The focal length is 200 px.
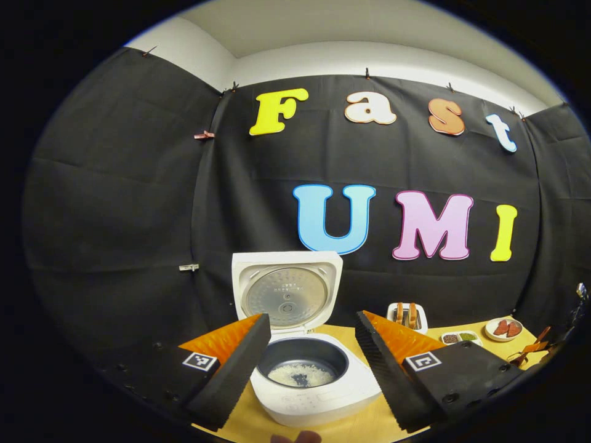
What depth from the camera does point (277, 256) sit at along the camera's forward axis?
1.268 ft

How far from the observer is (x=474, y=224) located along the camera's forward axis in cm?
57.6

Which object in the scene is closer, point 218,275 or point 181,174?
point 181,174

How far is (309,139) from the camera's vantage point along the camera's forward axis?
81.0cm

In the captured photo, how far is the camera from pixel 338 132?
77.7cm

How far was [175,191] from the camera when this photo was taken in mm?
795

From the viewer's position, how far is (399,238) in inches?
27.39

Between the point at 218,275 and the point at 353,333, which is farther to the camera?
the point at 218,275

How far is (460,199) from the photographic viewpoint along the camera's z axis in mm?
599

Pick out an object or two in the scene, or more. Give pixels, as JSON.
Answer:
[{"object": "white rice cooker", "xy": [316, 400]}]

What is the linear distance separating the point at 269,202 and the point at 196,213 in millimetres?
392

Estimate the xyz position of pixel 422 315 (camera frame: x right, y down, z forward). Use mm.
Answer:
(387, 333, 449)

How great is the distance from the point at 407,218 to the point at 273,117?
2.691ft

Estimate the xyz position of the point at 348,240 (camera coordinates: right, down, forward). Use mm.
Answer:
(211, 85, 756)

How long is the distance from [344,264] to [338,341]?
1.296 ft

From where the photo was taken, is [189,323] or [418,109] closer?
[418,109]

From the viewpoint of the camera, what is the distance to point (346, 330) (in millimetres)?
675

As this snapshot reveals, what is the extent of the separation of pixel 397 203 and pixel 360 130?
40.4 centimetres
